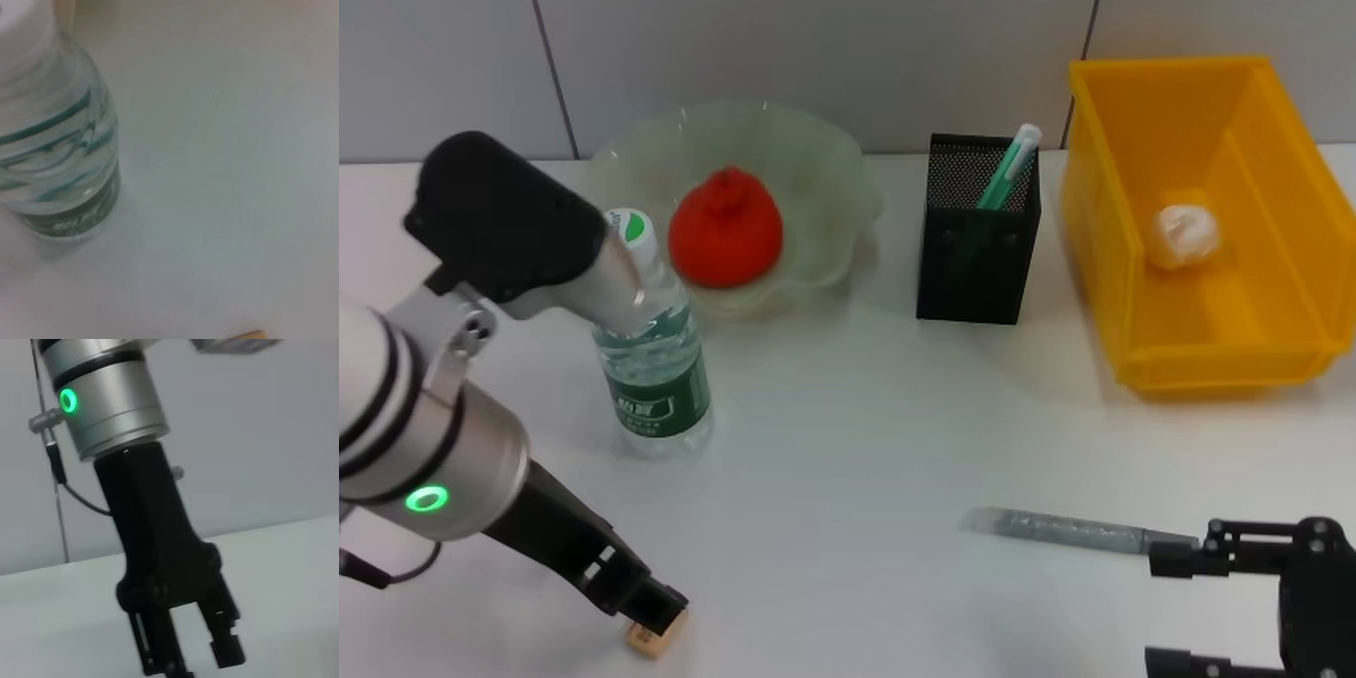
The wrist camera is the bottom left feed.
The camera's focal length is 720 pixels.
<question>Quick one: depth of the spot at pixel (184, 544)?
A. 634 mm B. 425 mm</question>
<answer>B</answer>
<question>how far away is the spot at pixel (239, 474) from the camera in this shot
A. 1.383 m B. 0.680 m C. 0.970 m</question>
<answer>C</answer>
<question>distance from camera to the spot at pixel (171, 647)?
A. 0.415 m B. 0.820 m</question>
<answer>A</answer>
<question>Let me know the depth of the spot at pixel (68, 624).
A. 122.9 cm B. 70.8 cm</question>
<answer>B</answer>
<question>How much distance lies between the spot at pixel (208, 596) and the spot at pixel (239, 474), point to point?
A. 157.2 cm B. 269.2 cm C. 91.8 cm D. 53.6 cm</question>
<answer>D</answer>
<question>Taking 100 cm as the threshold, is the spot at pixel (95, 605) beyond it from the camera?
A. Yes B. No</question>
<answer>B</answer>
